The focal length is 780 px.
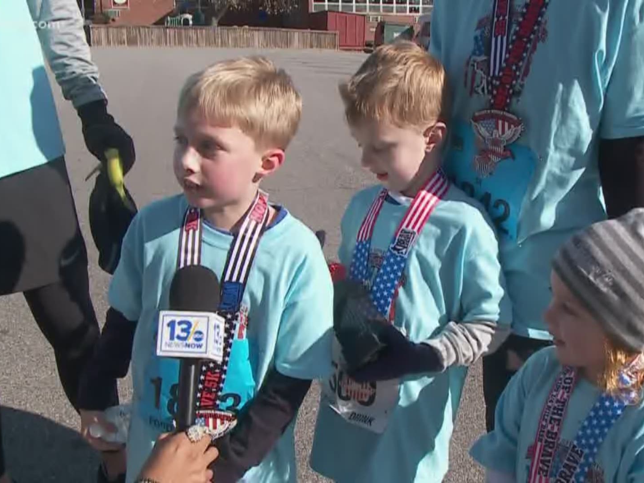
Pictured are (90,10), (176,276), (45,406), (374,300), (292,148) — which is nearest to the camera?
(176,276)

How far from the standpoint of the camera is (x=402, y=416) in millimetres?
2110

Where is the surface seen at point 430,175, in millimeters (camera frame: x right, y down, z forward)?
(293, -176, 2083)

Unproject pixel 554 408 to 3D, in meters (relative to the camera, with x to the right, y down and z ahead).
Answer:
(0.52, 0.37, 1.71)

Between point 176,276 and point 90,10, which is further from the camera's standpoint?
point 90,10

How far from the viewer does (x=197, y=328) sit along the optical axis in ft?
5.27

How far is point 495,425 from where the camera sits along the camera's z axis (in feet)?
6.23

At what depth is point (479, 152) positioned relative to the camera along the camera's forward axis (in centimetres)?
202

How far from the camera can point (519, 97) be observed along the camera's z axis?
1.90 metres

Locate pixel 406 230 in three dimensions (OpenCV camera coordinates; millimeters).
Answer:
(220, -28, 2010)

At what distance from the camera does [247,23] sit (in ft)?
183

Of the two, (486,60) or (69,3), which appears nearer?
(486,60)

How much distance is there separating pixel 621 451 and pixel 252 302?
0.87 metres

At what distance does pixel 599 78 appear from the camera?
180 cm

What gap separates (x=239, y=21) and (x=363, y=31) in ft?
35.7

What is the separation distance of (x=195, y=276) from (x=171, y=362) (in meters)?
0.28

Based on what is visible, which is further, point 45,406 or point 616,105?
point 45,406

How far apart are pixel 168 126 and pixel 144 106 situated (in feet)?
6.86

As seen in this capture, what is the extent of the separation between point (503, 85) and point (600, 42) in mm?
257

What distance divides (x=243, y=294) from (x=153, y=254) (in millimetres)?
256

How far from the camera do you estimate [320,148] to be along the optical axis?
10214 millimetres

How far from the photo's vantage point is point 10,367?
4077 mm

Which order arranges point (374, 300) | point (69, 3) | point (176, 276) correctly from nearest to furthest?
point (176, 276) → point (374, 300) → point (69, 3)
